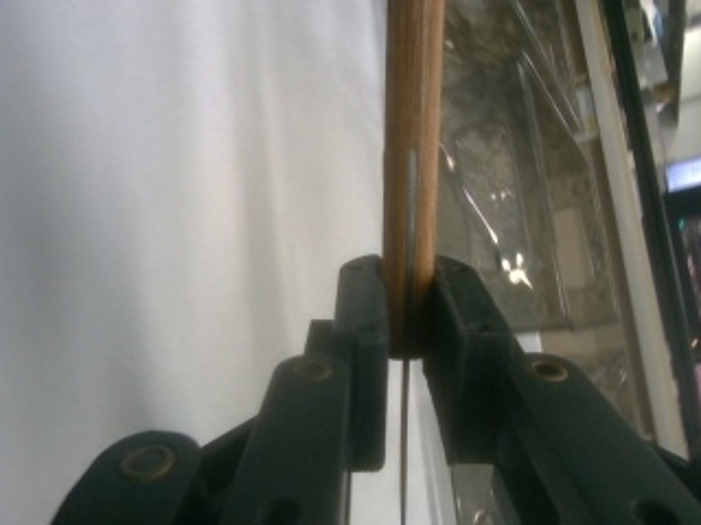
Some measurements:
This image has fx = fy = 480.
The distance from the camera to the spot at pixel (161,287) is 13.7cm.
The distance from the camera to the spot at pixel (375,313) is 7.9cm.
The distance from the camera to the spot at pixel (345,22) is 25.6cm.
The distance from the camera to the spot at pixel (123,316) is 12.6cm.
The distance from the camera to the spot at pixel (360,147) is 24.6cm.
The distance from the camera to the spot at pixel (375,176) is 25.6cm.
